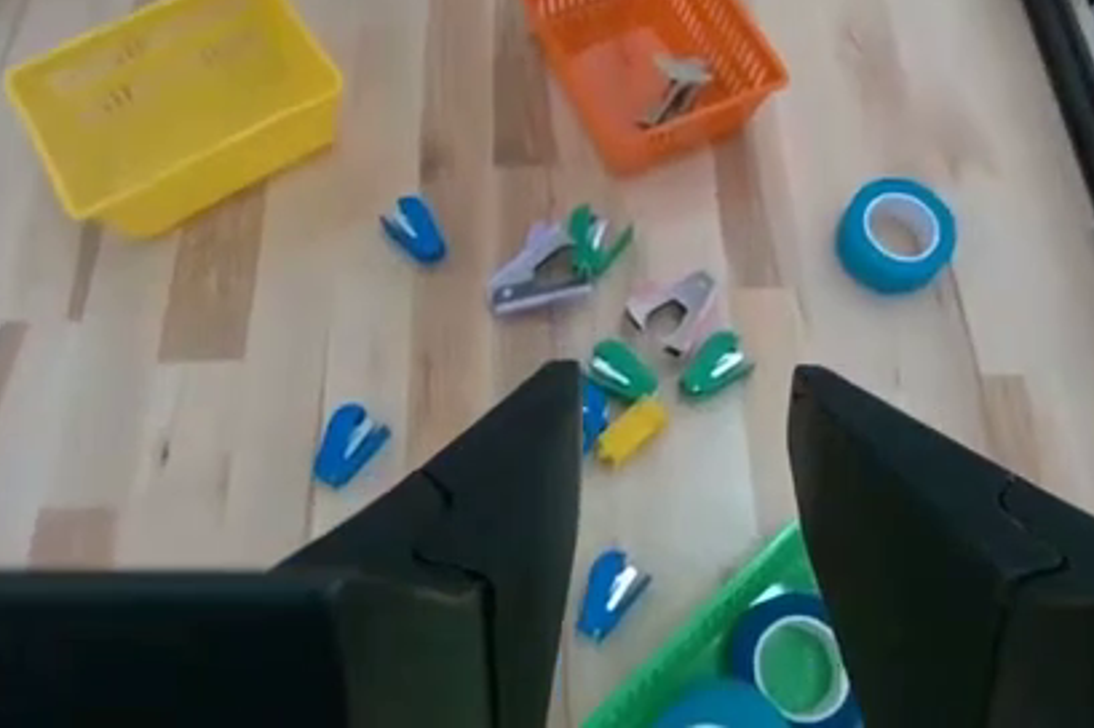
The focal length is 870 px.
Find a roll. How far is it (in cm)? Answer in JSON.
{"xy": [892, 271], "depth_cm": 47.2}
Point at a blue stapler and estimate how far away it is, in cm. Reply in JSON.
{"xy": [351, 442], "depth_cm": 42.7}
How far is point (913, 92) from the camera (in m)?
0.551
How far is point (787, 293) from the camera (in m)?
0.487
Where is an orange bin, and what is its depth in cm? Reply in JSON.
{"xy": [632, 1], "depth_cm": 57.4}
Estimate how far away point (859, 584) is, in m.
0.082
